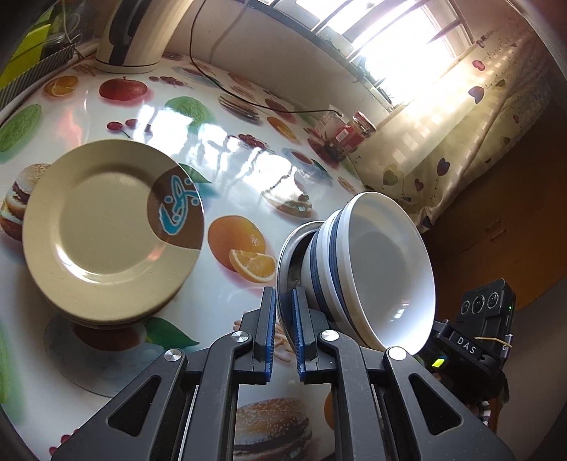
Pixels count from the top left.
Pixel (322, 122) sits 52.6 cm from the camera.
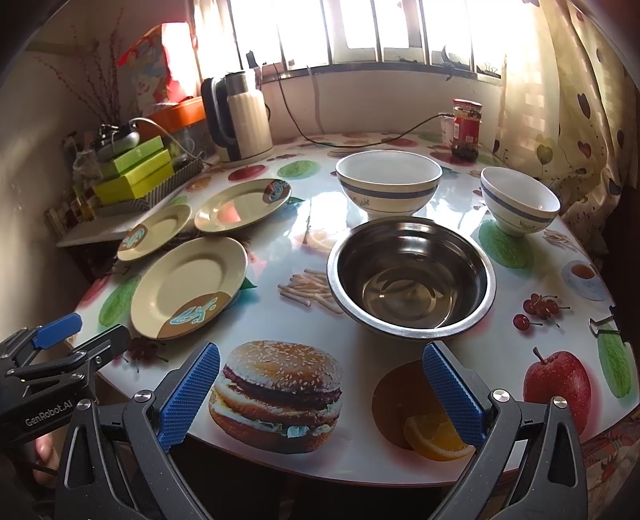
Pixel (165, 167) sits 50.6 cm from the camera.
